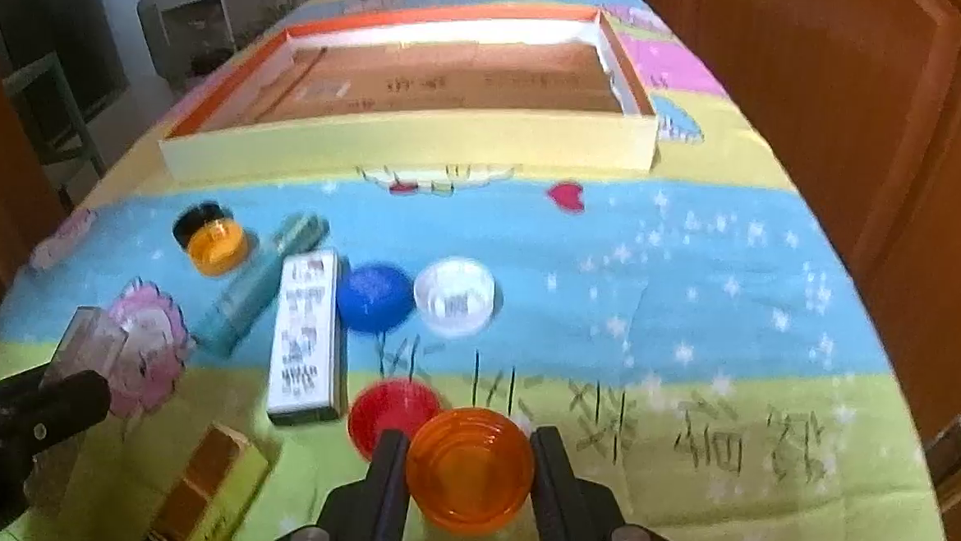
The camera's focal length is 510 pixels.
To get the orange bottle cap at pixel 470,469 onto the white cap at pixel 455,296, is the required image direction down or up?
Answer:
up
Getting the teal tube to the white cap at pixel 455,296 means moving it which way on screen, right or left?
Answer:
right
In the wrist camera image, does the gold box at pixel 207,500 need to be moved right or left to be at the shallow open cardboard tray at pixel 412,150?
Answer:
right
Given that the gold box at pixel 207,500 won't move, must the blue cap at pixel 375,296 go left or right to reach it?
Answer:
left
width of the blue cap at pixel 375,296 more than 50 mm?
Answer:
No.
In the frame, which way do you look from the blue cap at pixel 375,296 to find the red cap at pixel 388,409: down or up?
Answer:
down
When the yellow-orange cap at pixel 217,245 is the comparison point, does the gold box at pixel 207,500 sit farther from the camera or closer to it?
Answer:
closer
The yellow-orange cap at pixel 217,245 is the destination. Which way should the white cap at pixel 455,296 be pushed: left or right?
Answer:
left
